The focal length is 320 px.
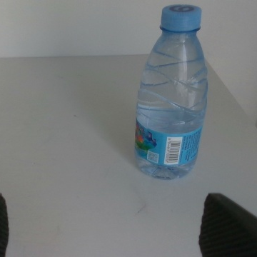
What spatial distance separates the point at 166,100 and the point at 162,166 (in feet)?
0.240

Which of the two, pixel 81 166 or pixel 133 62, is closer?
pixel 81 166

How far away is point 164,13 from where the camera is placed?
0.269 meters

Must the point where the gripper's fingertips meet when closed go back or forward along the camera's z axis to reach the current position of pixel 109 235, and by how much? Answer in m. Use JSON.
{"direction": "forward", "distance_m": 0.170}

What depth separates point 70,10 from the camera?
565 mm

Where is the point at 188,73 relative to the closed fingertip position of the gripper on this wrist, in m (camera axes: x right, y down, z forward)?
(0.060, -0.079, 0.171)

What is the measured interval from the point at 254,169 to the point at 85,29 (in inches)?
14.86

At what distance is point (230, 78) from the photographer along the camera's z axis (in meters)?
0.676

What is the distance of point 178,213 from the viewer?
0.317m

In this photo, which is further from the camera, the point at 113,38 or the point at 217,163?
the point at 113,38

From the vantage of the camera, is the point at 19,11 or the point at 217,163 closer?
the point at 217,163

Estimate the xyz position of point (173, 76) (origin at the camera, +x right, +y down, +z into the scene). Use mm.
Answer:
(39, -45, 290)

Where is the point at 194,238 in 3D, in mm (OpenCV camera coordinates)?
(57, 97, 295)

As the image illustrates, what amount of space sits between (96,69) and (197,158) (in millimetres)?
270

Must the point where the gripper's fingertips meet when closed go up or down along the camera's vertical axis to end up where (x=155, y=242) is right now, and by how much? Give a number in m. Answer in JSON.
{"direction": "down", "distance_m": 0.068}

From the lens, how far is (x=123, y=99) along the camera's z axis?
0.491 metres

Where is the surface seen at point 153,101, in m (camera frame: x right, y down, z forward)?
(0.023, -0.025, 0.304)

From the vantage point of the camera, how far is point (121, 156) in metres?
0.381

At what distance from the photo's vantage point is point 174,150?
32.1 centimetres

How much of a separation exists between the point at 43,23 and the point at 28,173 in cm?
33.4

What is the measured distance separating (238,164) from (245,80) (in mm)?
346

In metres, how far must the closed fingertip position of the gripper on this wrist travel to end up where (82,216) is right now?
0.195

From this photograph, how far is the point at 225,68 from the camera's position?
26.06 inches

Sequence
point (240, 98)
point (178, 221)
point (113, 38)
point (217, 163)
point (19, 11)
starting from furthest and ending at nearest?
1. point (240, 98)
2. point (113, 38)
3. point (19, 11)
4. point (217, 163)
5. point (178, 221)

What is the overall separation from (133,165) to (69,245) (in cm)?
12.3

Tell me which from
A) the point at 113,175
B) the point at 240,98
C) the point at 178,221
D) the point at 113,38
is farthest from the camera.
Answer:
the point at 240,98

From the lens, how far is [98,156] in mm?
378
